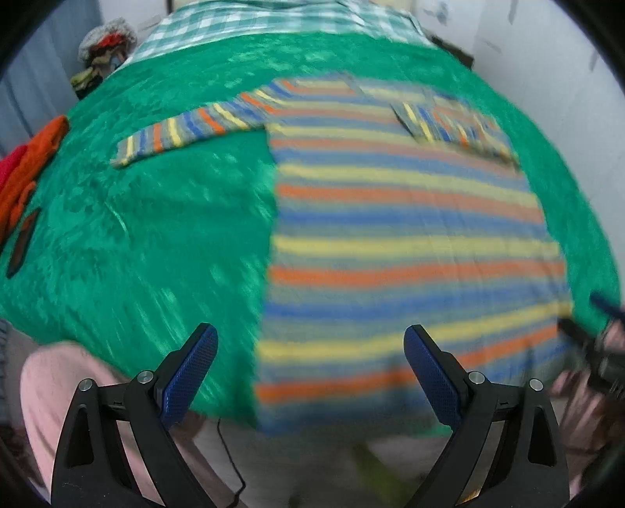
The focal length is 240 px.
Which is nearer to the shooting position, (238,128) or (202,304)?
(202,304)

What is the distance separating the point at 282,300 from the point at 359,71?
48.3 cm

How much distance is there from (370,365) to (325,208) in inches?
5.18

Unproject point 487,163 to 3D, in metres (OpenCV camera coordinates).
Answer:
(0.253, -0.134, 0.254)

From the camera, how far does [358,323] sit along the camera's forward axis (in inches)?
6.31

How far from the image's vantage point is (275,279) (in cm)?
17.0

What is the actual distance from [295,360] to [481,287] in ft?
0.550

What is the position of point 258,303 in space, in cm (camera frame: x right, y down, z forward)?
(-3.7, 3.3, 16.9)

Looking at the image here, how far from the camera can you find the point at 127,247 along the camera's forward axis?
188 millimetres

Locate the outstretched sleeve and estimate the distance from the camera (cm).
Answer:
[176, 137], 26.4 cm

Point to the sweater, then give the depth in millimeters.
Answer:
(406, 242), 190 millimeters

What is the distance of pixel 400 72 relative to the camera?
1.313 ft

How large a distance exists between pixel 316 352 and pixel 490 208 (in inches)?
9.53

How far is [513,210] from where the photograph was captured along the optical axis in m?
0.215

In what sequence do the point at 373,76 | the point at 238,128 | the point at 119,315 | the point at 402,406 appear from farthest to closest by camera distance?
the point at 373,76 > the point at 238,128 > the point at 119,315 > the point at 402,406

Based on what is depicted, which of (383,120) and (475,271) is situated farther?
(383,120)

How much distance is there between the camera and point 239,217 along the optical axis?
0.666ft

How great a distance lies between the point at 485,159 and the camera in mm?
258

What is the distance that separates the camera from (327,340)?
0.507ft
